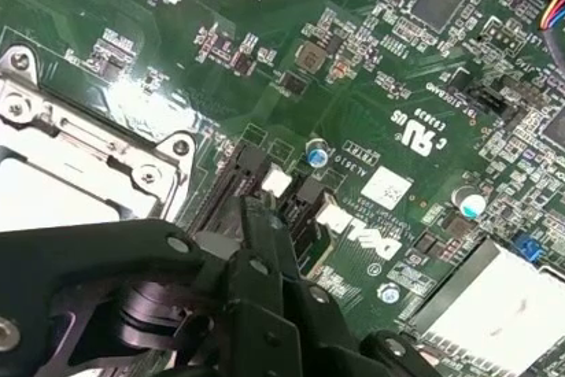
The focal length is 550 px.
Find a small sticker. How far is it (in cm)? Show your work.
Location: (387, 188)
Edge pixels: (377, 203), (394, 174)
Apparent span = √((394 - 377)² + (203 - 174)²) = 34 px
True span ≈ 1.1 cm
Distance from the camera = focal length · true span / apparent span = 550 · 1.1 / 34 = 17.8 cm
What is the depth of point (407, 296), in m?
0.203
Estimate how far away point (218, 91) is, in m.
0.169
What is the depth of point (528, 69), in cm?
16.1
